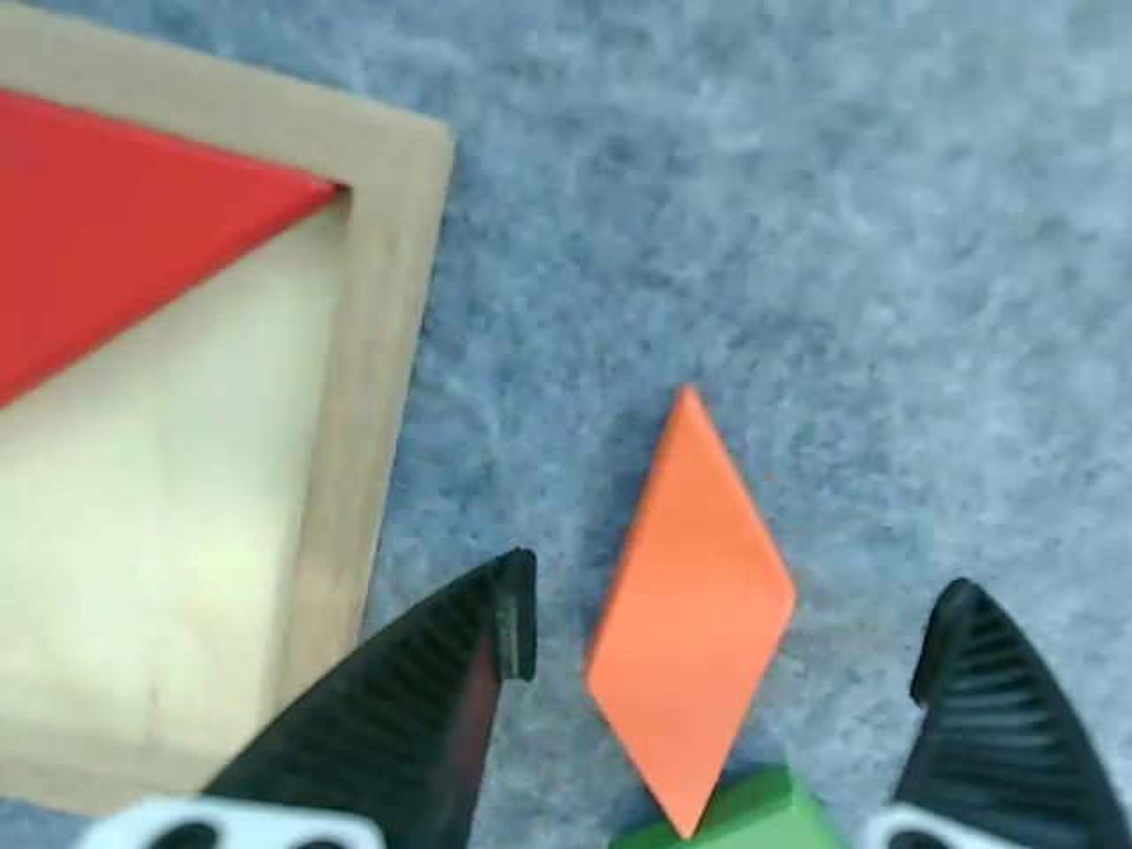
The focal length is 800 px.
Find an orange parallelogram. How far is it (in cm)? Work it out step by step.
Pixel: (692, 609)
Opposite edges: (613, 587), (779, 643)
Apparent size = sqrt((779 - 613)^2 + (643 - 587)^2) = 175 px
True size ≈ 2.6 cm
Distance = focal length * true size / apparent size = 800 * 2.6 / 175 = 11.9 cm
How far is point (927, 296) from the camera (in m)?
0.111
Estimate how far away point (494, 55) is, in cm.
10.3
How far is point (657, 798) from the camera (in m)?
0.139
